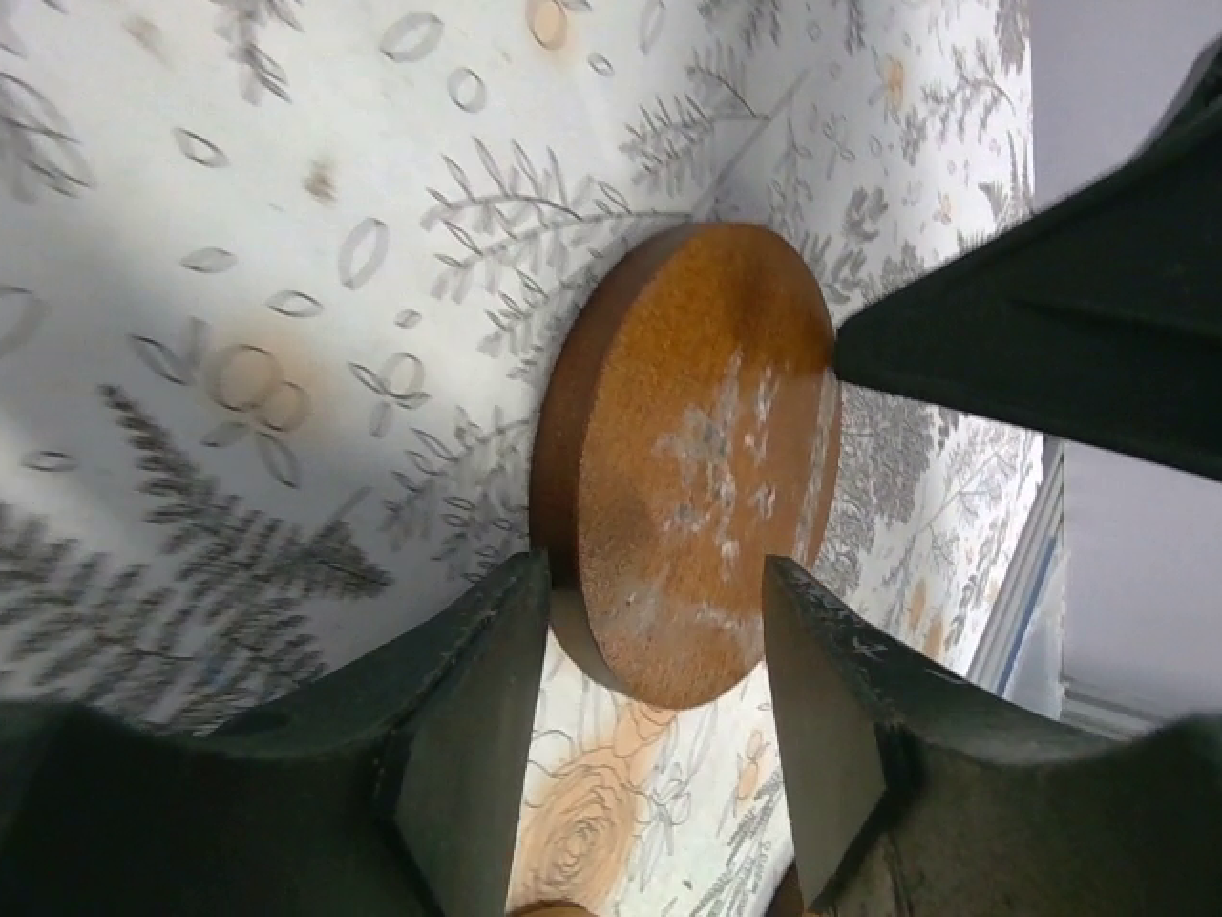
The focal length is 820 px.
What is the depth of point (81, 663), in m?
0.094
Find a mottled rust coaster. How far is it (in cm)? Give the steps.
Pixel: (684, 472)
Endpoints: (640, 700), (729, 225)
Apparent span = √((729 - 640)² + (700 - 225)²) = 483 px
Physical span ≈ 9.9 cm
Distance = focal length × physical span / apparent span = 820 × 9.9 / 483 = 16.8 cm
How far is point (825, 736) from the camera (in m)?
0.093
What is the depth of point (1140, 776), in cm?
3.9
